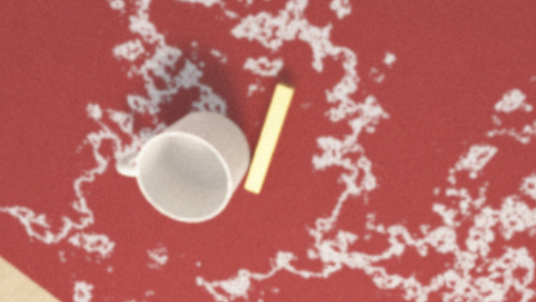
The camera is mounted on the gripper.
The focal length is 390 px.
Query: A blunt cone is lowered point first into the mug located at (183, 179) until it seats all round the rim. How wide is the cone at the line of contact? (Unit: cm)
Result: 8.7
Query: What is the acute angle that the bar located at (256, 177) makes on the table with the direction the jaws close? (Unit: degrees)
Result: 70
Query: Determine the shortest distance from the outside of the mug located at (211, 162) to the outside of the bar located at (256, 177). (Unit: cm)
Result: 0.6
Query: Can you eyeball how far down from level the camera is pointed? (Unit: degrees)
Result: 67
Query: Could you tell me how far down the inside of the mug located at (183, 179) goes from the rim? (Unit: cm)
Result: 7.2
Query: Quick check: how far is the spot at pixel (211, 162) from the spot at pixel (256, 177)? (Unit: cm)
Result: 5.6
